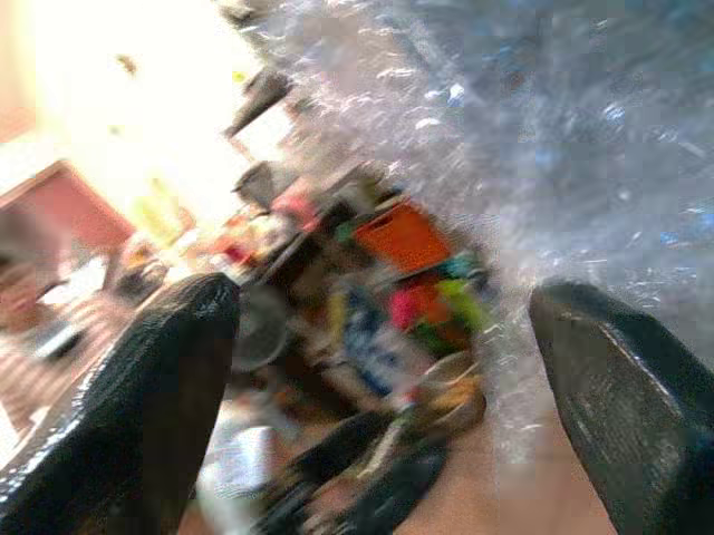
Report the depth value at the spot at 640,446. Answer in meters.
0.066 meters.
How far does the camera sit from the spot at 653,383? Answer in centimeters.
6.2 centimeters.
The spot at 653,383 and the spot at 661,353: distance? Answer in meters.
0.005 meters.
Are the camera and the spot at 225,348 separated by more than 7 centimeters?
Yes.
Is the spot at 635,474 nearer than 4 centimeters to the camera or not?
No.
